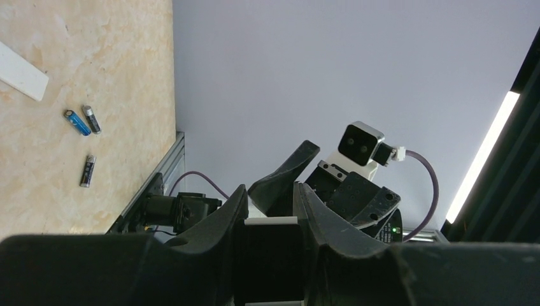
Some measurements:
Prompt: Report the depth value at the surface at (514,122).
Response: 2.01 meters

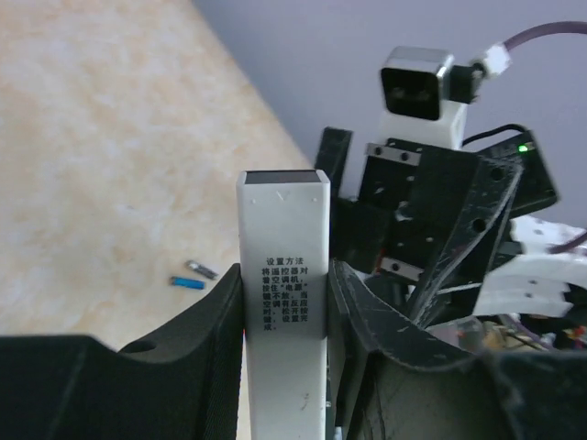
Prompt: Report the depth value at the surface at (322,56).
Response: 0.71 meters

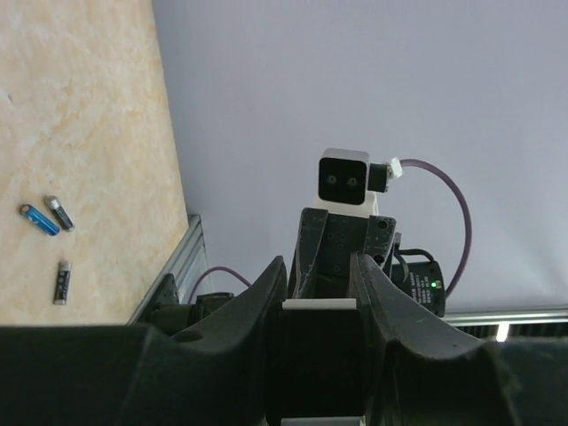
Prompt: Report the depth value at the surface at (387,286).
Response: 0.11 meters

